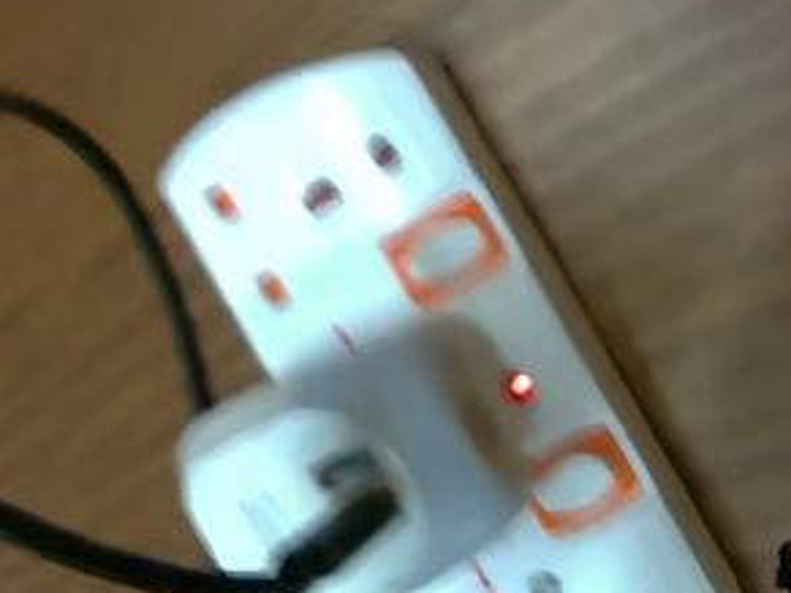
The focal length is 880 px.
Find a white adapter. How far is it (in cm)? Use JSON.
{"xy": [392, 417], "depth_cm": 15.5}
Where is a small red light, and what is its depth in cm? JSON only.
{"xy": [517, 384], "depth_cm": 17.9}
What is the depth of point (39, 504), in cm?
28.2
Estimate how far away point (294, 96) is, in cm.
18.4
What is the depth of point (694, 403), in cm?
19.0
